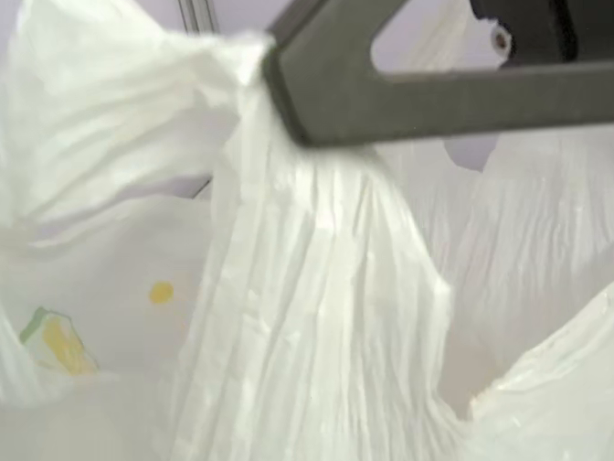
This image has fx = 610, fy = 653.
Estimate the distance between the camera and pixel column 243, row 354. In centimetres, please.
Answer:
9.9 cm
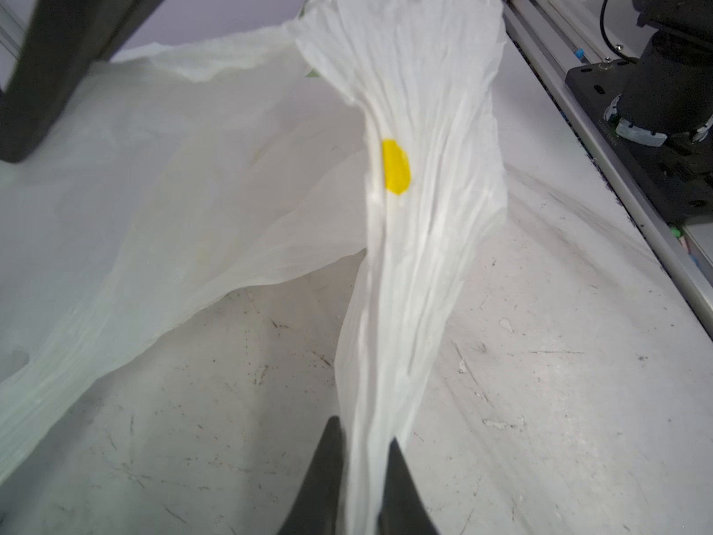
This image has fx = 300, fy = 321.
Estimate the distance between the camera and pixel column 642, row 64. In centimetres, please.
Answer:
23.1 cm
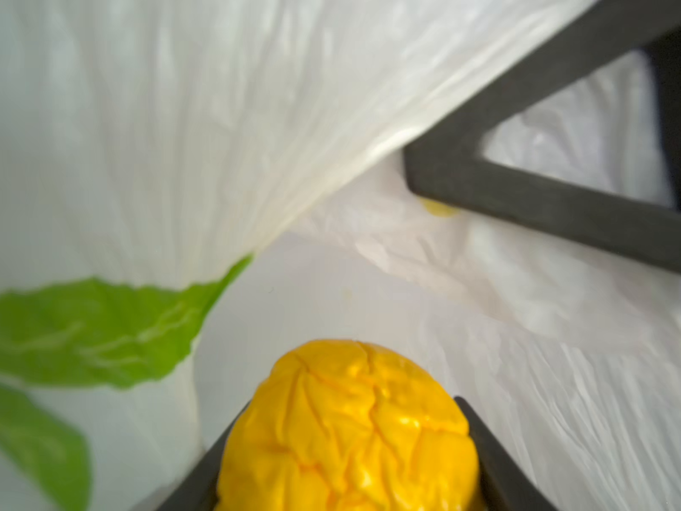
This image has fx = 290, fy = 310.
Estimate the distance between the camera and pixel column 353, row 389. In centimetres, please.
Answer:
6.6 cm
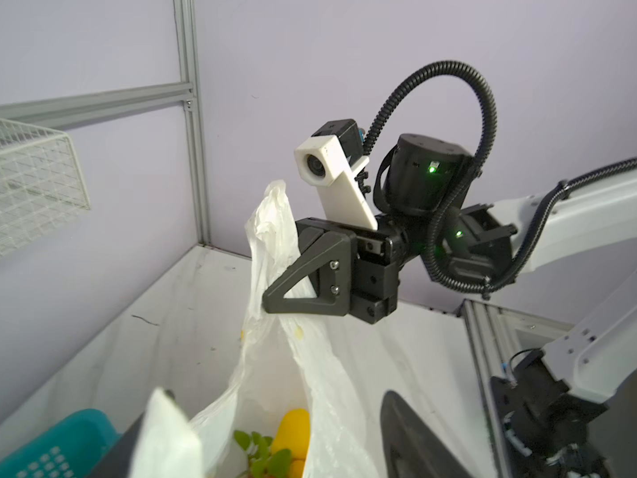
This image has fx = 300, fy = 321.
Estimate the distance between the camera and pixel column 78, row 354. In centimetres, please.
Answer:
50.0 cm
